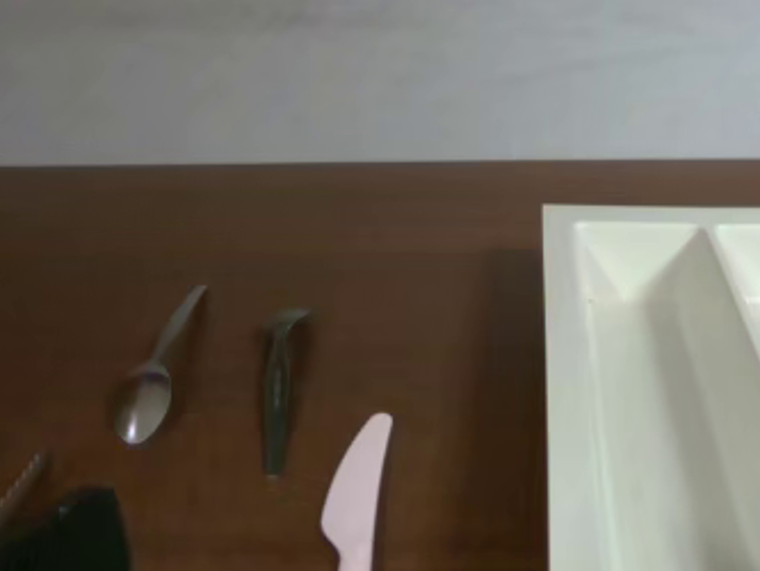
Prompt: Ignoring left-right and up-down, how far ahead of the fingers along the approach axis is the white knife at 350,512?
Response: 0.157 metres

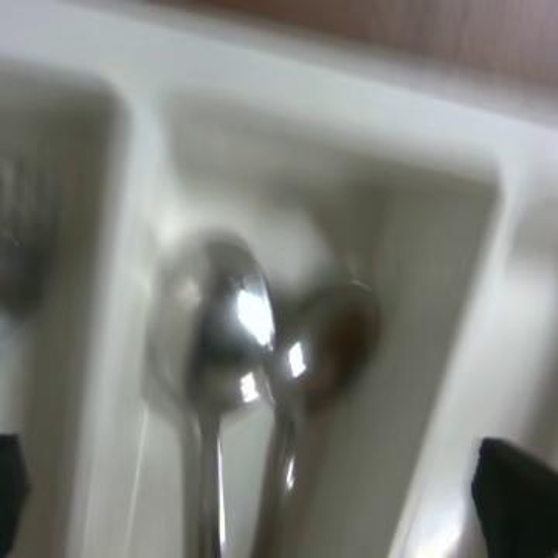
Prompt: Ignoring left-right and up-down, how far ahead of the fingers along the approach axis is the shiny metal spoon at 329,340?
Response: 0.095 metres

